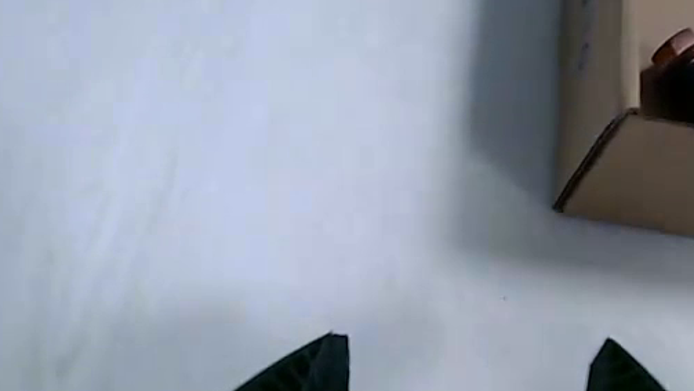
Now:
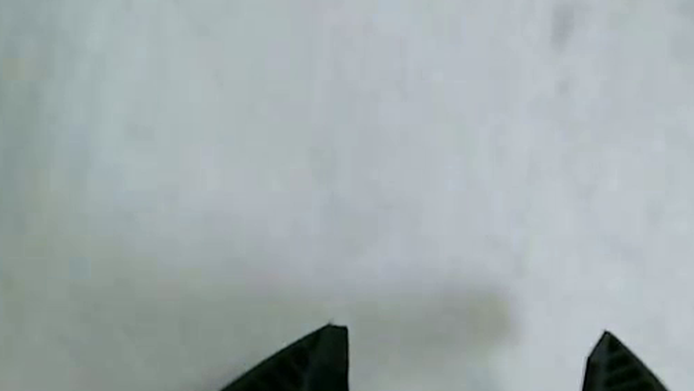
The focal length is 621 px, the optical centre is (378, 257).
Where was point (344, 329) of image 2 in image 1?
moved
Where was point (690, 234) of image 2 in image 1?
out of view
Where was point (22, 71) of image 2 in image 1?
out of view
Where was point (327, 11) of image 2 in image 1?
out of view
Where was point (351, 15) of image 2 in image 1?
out of view
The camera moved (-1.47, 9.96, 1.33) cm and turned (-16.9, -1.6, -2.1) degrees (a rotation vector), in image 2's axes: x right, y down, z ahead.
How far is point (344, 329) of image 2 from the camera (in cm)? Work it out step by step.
Same point in image 1: it moved, so can't triangulate
Depth ~ 12.7 cm
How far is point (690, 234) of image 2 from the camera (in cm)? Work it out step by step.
Same point in image 1: out of view, so can't triangulate
Depth ~ 14.7 cm
